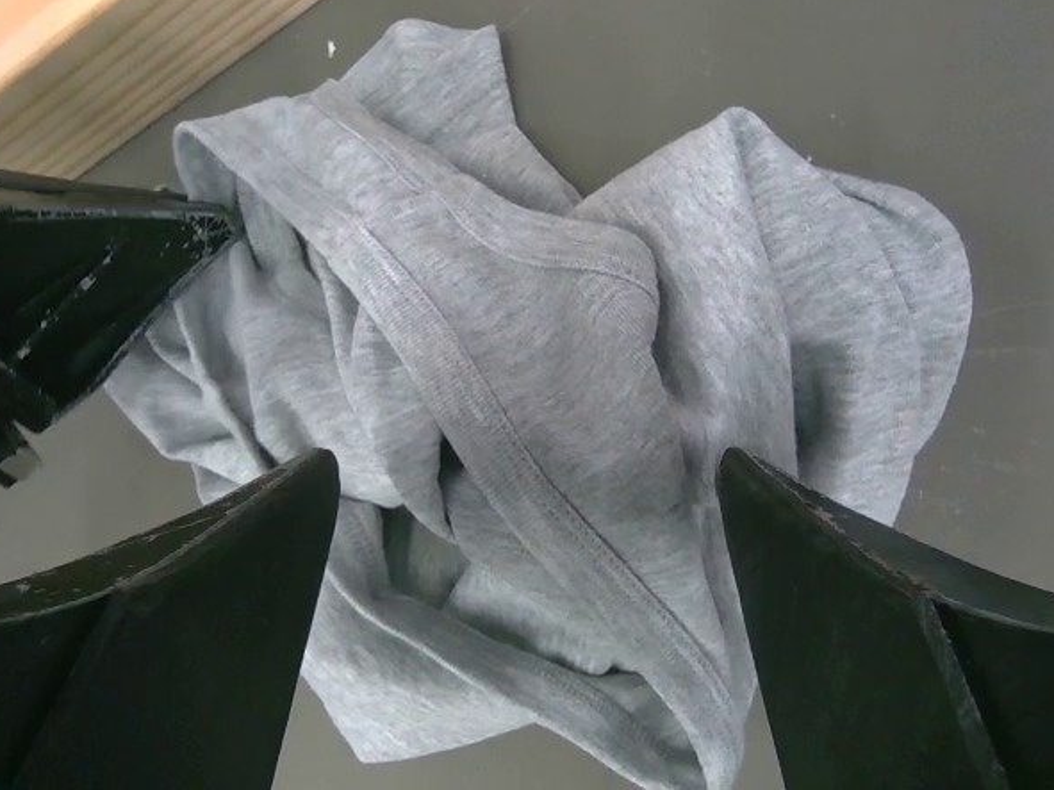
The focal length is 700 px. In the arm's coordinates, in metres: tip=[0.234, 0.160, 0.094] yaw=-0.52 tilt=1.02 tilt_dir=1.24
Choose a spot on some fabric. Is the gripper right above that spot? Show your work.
Fabric: pixel (528, 362)
Spot straight below the gripper: (529, 462)
Error right in the picture: about -0.001 m
Error up in the picture: about 0.021 m
Picture right, in the arm's axes = (cos(yaw), sin(yaw)) = (cos(-0.52), sin(-0.52)) = (0.868, -0.497)
Picture up, in the arm's axes = (-sin(yaw), cos(yaw)) = (0.497, 0.868)
Move = error right * picture right + error up * picture up = -0.001 * (0.868, -0.497) + 0.021 * (0.497, 0.868) = (0.010, 0.019) m
Target = tip + move = (0.234, 0.160) + (0.010, 0.019) = (0.244, 0.179) m
Length of the move = sqrt(0.010^2 + 0.019^2) = 0.021 m
Lined up (within 0.02 m)? 0.021 >= 0.02, so no
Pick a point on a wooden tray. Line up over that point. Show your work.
Wooden tray: pixel (91, 50)
Spot straight below the gripper: (529, 462)
Error right in the picture: about -0.172 m
Error up in the picture: about 0.142 m
Picture right, in the arm's axes = (cos(yaw), sin(yaw)) = (cos(-0.52), sin(-0.52)) = (0.868, -0.497)
Picture up, in the arm's axes = (-sin(yaw), cos(yaw)) = (0.497, 0.868)
Move = error right * picture right + error up * picture up = -0.172 * (0.868, -0.497) + 0.142 * (0.497, 0.868) = (-0.079, 0.209) m
Target = tip + move = (0.234, 0.160) + (-0.079, 0.209) = (0.155, 0.369) m
Length of the move = sqrt((-0.079)^2 + 0.209^2) = 0.223 m
Lined up before moving (within 0.02 m)? 0.223 >= 0.02, so no
